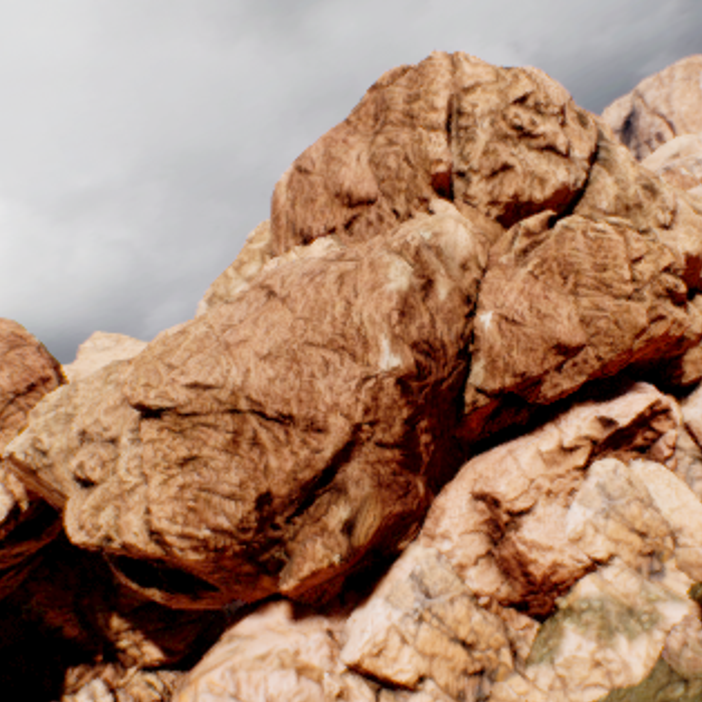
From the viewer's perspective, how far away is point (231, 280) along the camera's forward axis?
50.2 meters

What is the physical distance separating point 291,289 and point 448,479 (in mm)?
14633

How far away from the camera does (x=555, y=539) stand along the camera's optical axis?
120 feet

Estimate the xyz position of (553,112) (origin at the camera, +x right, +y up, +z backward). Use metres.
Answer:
(12.63, 14.79, -42.79)

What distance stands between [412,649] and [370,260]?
750 inches

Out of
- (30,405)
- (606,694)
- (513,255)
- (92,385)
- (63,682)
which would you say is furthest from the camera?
(63,682)

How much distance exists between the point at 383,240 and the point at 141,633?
149 ft

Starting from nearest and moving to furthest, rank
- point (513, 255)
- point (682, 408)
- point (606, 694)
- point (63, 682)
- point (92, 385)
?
point (606, 694) → point (513, 255) → point (682, 408) → point (92, 385) → point (63, 682)

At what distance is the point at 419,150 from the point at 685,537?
27.1 m

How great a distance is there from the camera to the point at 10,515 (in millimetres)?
55109

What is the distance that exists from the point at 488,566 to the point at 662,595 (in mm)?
8940

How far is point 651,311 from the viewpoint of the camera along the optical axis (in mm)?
39994

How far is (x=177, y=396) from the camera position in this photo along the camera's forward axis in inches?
1391

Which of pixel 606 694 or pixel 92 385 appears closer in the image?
pixel 606 694

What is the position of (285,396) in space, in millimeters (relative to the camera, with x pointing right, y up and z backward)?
(-2941, -2080, -34293)

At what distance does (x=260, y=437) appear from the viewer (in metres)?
34.7

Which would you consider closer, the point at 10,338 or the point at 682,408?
the point at 682,408

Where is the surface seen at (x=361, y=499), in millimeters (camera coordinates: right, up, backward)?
(651, -7068, -34731)

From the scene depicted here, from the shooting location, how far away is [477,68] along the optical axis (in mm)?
44184

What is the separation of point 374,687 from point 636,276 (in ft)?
84.4

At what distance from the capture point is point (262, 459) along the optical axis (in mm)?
34419

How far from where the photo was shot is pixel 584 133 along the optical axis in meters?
44.2

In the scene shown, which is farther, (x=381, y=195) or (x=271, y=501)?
(x=381, y=195)
